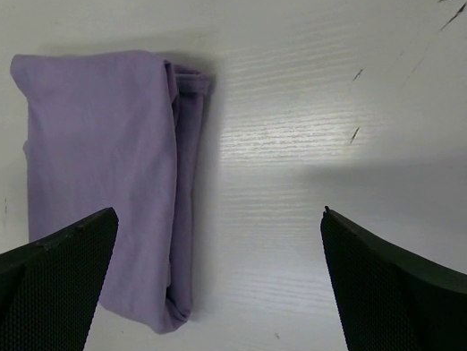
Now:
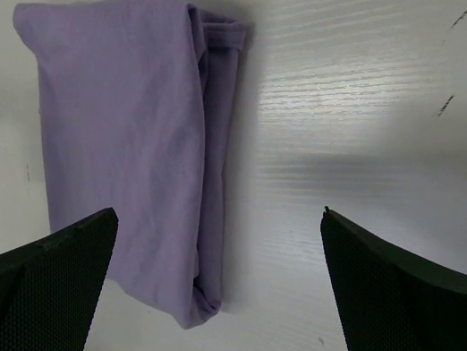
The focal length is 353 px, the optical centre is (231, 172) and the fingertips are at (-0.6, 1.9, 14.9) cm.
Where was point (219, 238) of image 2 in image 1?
[188, 252]
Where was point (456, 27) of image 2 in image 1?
[356, 80]
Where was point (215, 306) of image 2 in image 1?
[185, 314]
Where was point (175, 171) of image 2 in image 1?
[152, 191]
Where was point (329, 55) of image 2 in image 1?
[272, 99]
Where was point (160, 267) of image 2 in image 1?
[137, 278]
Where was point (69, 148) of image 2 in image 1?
[54, 177]
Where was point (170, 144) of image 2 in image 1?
[148, 169]
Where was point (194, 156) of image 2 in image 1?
[168, 178]
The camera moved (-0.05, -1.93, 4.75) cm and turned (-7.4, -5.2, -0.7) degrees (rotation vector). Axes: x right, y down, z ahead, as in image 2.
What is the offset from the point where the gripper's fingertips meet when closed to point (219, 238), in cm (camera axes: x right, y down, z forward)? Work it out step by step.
Match in image 1: (188, 252)
Lens distortion: small
With the camera's turn undone = (188, 252) rotated by (7.4, 5.2, 0.7) degrees = (220, 204)
Disparity in y = 204 − 238 = -34 px
Pixels from centre = 204 − 172 = 32 px
Depth = (focal length × move down − pixels from centre × move ahead) ÷ disparity = (353 × (-1.93) − 32 × 4.75) ÷ (-34) = (-681.29 − 152) ÷ (-34) = -833.29 ÷ (-34) = 24.5 cm
Right of the camera = (x − centre x) × depth ÷ focal length = (219 − 231) × 24.5 ÷ 353 = -0.8 cm
Down from the camera = (y − centre y) × depth ÷ focal length = (238 − 172) × 24.5 ÷ 353 = 4.6 cm
From the fingertips = (right, down, depth) − fingertips = (-0.8, 4.6, 24.5) − (-0.6, 1.9, 14.9) = (-0.2, 2.7, 9.6) cm
Between the fingers? no
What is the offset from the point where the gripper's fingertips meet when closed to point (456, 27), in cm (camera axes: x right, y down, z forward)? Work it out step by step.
Match in image 1: (356, 80)
Lens distortion: small
With the camera's turn undone = (356, 80) rotated by (7.4, 5.2, 0.7) degrees = (402, 26)
Disparity in x = 402 − 456 = -54 px
Pixels from centre = 402 − 231 = 171 px
Depth = (focal length × move right − pixels from centre × move ahead) ÷ disparity = (353 × (-0.05) − 171 × 4.75) ÷ (-54) = (-17.65 − 812.25) ÷ (-54) = -829.9 ÷ (-54) = 15.4 cm
Right of the camera ≈ 10.0 cm
Down from the camera ≈ -6.4 cm
From the fingertips = (right, down, depth) − fingertips = (10.0, -6.4, 15.4) − (-0.6, 1.9, 14.9) = (10.6, -8.3, 0.5) cm
Between the fingers? no
